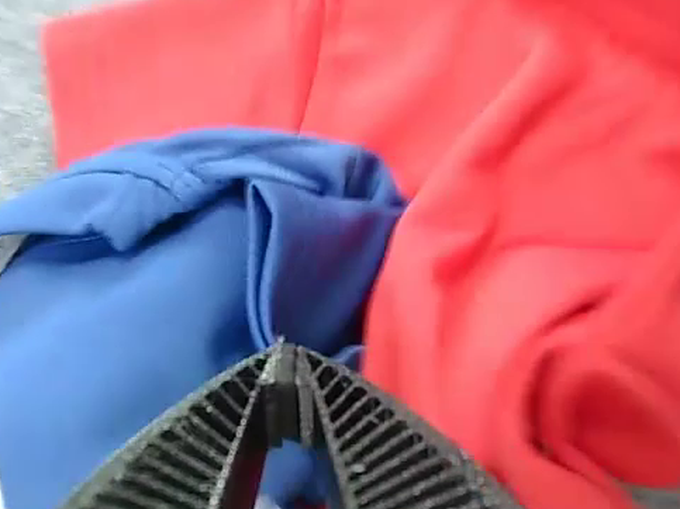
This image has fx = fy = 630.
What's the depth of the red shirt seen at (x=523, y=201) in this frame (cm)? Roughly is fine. approximately 21 cm
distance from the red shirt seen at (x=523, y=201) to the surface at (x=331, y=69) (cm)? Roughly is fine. approximately 8 cm
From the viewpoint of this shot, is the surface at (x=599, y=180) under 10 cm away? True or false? false
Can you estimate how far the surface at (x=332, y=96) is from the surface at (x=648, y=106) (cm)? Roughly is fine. approximately 11 cm
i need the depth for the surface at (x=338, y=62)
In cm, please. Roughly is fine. approximately 23 cm
